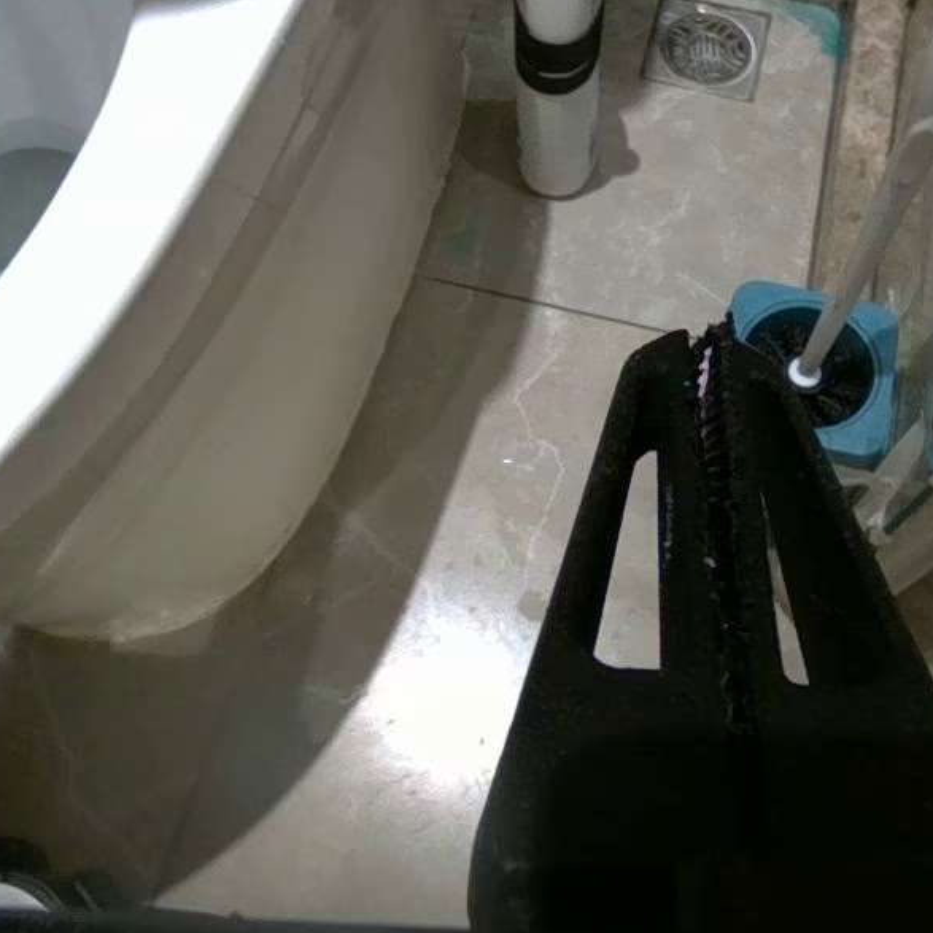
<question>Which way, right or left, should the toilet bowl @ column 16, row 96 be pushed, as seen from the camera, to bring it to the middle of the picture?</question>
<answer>Right</answer>
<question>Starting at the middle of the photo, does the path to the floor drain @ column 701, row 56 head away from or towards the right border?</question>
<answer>Towards</answer>
